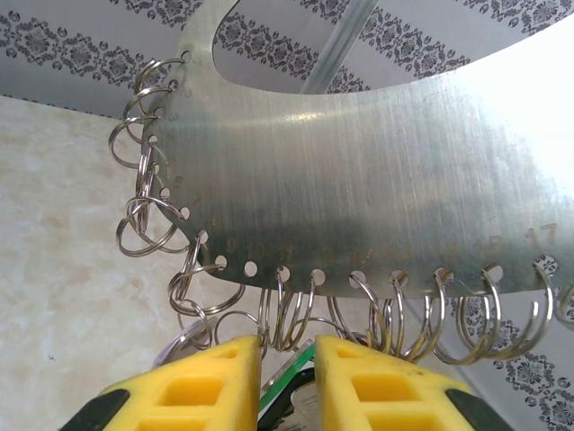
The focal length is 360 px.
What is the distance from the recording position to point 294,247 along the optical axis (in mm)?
91

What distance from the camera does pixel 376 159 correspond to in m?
0.084

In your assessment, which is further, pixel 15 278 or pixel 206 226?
pixel 15 278

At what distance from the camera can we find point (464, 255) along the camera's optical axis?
0.251 ft

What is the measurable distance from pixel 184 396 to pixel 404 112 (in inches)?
3.12

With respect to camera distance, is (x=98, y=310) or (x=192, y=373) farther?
(x=98, y=310)

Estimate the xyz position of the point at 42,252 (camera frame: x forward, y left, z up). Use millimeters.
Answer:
(364, 254, -38)

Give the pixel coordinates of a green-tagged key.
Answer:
[289,385]

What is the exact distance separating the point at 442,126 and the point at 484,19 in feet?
2.187

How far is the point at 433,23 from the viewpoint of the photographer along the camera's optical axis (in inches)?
25.93

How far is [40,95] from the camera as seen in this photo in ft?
1.977

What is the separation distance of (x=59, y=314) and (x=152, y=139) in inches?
11.69

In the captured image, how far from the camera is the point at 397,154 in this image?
0.272ft

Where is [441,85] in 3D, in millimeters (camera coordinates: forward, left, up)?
(80, -35, 30)

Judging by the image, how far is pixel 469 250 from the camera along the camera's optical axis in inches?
3.00

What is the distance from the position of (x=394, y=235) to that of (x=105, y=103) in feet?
2.353

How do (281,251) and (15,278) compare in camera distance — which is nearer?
(281,251)

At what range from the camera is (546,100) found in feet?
0.237
